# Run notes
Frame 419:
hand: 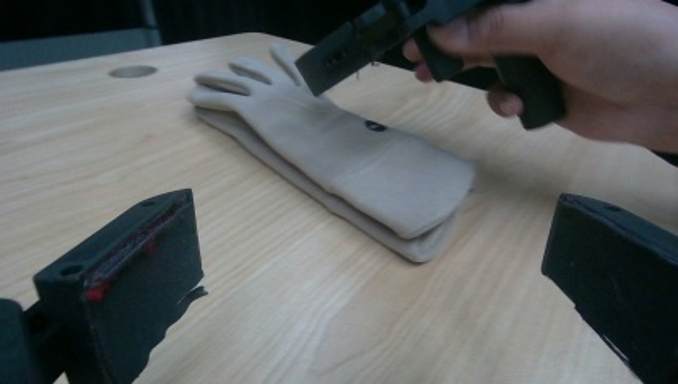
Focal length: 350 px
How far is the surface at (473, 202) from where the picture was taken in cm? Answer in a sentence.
The surface at (473, 202) is at a depth of 22.6 cm.
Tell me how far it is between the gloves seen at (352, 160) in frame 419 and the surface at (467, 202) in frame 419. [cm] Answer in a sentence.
As the crow flies, the gloves seen at (352, 160) in frame 419 to the surface at (467, 202) in frame 419 is 7.9 cm.
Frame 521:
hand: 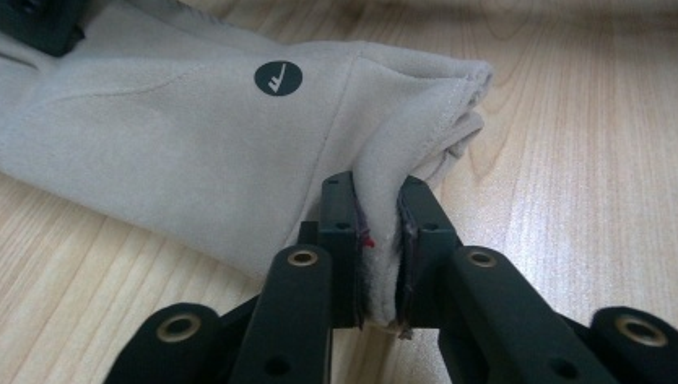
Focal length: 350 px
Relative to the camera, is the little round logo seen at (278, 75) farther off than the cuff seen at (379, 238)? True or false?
True.
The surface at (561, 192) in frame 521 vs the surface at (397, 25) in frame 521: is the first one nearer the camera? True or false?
True.
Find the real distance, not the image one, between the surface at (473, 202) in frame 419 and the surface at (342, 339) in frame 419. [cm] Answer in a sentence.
The distance separating the surface at (473, 202) in frame 419 and the surface at (342, 339) in frame 419 is roughly 13.0 cm.
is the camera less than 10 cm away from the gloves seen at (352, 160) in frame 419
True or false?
False.
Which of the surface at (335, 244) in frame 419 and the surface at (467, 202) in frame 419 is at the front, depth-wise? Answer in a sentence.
In the comparison between the surface at (335, 244) in frame 419 and the surface at (467, 202) in frame 419, the closer to the camera is the surface at (335, 244) in frame 419.
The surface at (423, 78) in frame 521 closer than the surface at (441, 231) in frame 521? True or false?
False.
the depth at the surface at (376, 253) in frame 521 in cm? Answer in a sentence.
Along the camera's viewing axis, the surface at (376, 253) in frame 521 is 8.7 cm out.
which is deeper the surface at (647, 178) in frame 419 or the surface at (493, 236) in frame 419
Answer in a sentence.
Measured from the camera, the farther of the surface at (647, 178) in frame 419 and the surface at (493, 236) in frame 419 is the surface at (647, 178) in frame 419.
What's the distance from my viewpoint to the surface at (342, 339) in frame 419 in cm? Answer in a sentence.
From the lens, the surface at (342, 339) in frame 419 is about 14.3 cm away.
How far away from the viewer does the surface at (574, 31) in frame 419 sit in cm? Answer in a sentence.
Looking through the camera, the surface at (574, 31) in frame 419 is about 16.2 cm away.
